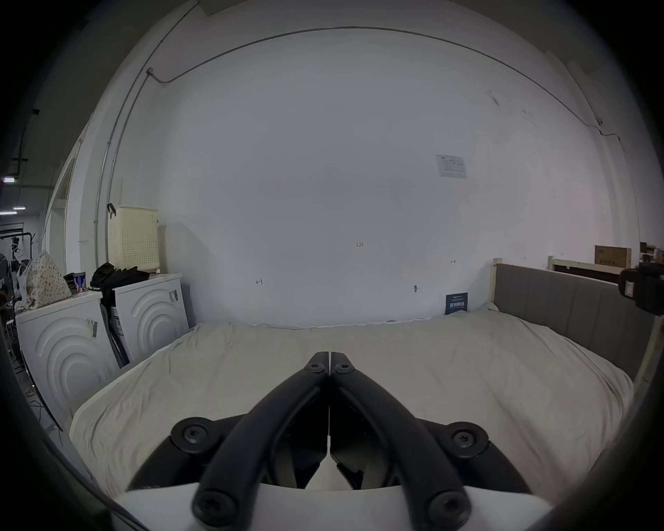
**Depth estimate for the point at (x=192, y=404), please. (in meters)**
0.403m

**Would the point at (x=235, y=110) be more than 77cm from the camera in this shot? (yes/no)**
yes

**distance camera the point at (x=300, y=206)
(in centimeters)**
113.5cm

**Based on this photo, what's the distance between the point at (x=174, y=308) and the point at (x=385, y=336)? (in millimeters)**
1326mm

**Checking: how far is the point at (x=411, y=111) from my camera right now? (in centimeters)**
101.8cm

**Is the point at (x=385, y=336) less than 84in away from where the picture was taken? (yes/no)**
yes

